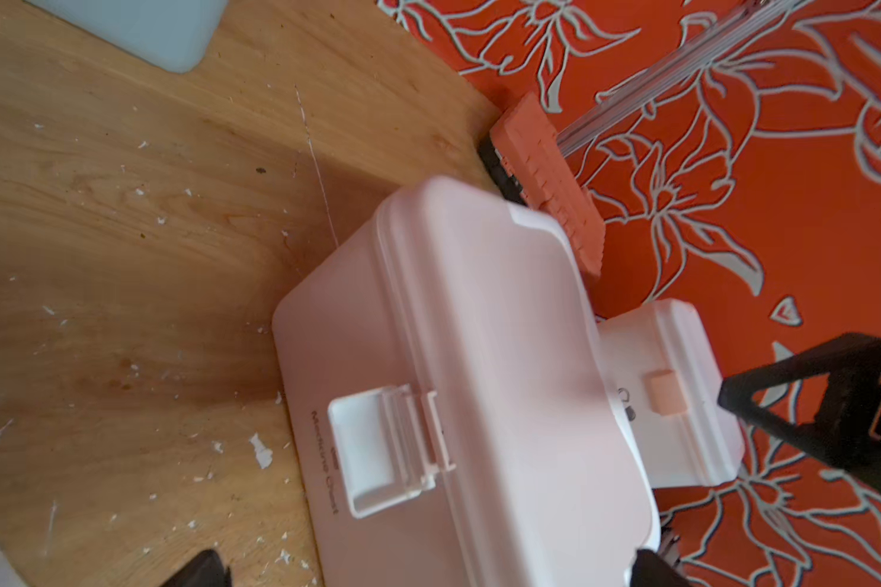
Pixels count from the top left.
What distance is the white latch from the camera at, in millimetres? Answer in a sentence.
Answer: From the viewpoint of this photo, the white latch is 158 mm away.
Quick one: is the white latch under 30 mm wide? Answer yes or no.
Answer: no
